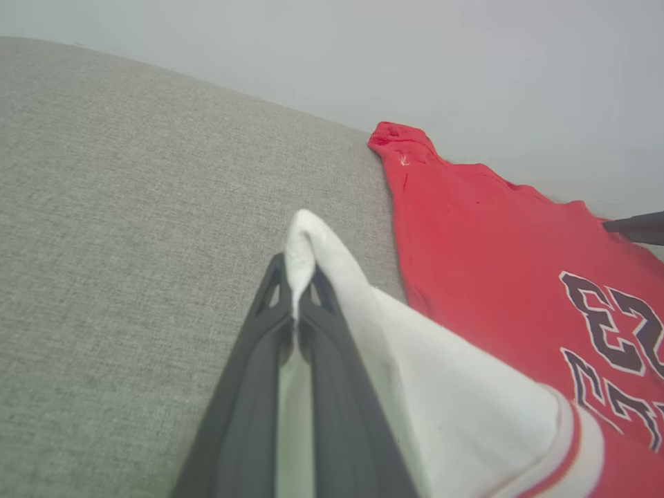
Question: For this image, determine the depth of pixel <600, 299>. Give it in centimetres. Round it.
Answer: From the viewpoint of this photo, pixel <600, 299> is 27 cm away.

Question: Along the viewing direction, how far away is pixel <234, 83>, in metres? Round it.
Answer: Pixel <234, 83> appears at a camera distance of 0.49 m.

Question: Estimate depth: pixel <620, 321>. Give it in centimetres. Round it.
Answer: Looking through the camera, pixel <620, 321> is about 26 cm away.

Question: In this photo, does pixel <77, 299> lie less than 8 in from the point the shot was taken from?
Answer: Yes

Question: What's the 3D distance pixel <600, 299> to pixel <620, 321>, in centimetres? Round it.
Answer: The straight-line distance between pixel <600, 299> and pixel <620, 321> is 2 cm.

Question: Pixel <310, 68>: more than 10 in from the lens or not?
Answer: Yes

